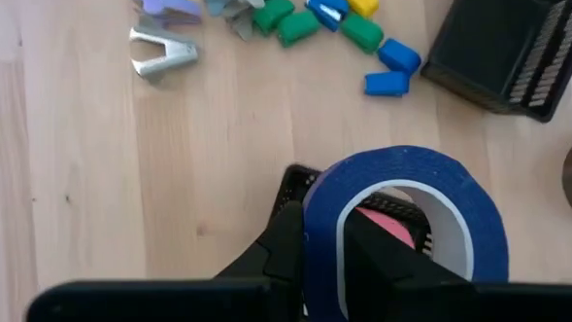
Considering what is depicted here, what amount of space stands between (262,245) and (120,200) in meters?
0.250

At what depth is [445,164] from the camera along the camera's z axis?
95 mm

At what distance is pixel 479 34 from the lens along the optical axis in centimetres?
30.4

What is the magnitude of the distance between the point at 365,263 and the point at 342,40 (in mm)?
267

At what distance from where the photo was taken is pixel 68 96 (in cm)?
28.2

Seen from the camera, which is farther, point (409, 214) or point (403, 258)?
point (409, 214)

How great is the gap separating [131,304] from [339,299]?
0.204ft

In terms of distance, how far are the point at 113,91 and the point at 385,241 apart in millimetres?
287

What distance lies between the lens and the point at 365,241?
7.6cm

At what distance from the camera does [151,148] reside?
0.928 feet

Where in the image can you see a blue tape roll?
(409,228)

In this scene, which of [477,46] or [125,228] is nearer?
[125,228]

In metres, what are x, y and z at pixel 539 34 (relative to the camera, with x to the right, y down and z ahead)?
(0.249, -0.124, 0.302)

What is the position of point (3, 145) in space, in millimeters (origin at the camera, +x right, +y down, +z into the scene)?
(-246, -13, 277)

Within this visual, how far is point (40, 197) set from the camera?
0.903 feet

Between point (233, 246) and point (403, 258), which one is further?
point (233, 246)

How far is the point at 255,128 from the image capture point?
0.289m

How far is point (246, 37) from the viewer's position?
29.1 centimetres
